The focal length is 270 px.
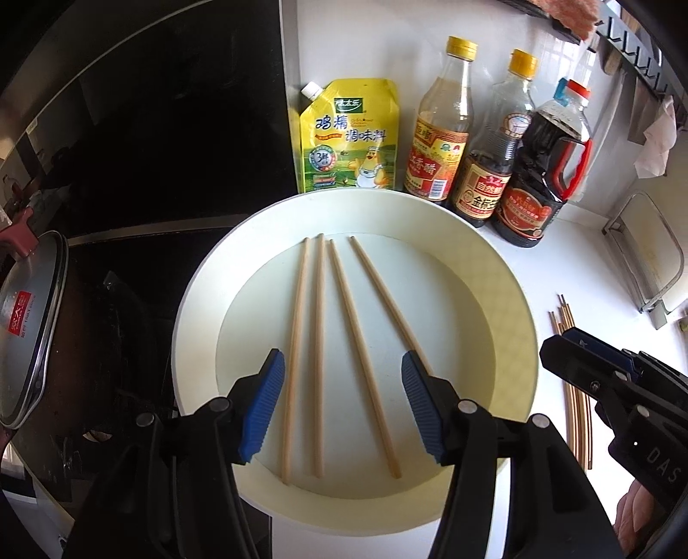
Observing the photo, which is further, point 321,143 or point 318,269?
point 321,143

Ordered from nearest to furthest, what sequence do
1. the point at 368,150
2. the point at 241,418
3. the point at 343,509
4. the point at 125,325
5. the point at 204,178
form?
the point at 241,418 < the point at 343,509 < the point at 125,325 < the point at 204,178 < the point at 368,150

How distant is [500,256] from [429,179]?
13.6cm

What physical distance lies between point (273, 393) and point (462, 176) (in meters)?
0.333

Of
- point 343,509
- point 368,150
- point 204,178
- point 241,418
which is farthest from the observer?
point 368,150

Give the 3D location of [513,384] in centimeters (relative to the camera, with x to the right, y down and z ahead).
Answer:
(14.3, 8.1, 17.8)

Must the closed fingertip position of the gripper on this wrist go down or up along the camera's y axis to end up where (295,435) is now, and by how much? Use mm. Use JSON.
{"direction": "down", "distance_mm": 82}

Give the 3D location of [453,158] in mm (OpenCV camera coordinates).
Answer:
(127, -150, 260)

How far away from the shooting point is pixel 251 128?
229mm

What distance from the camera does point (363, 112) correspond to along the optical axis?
0.912ft

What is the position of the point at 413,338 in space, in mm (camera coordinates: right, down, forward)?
(63, 45, 228)

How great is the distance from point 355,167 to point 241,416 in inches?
12.70

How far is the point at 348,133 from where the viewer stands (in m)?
0.295

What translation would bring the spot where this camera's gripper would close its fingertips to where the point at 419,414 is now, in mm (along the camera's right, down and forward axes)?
(29, 14, -41)

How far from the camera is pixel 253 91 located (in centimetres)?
19.3

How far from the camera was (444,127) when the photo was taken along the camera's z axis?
236mm

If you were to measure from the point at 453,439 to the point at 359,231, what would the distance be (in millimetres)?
251

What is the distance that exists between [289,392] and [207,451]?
0.152m

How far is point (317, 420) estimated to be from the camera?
18.9 cm

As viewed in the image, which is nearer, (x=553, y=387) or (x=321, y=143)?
(x=553, y=387)

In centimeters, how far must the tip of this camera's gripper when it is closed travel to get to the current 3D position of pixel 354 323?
10.4

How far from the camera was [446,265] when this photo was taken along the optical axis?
0.274 m

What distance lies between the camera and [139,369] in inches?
7.44

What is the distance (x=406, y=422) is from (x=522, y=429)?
142 mm

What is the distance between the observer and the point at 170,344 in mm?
238

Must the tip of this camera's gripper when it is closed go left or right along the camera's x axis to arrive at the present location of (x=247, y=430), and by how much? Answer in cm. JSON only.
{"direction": "left", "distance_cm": 2.9}

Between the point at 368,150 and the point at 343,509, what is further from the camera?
the point at 368,150
